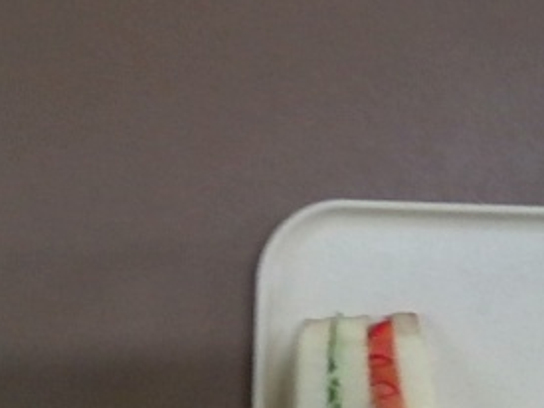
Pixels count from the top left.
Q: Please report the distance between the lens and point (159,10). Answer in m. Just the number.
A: 0.328
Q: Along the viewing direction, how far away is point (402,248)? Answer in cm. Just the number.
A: 31.3
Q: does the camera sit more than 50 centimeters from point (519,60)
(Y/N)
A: N
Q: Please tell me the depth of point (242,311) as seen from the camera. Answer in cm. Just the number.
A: 31.6
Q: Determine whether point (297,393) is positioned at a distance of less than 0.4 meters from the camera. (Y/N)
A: Y
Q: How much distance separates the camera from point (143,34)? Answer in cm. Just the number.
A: 32.8
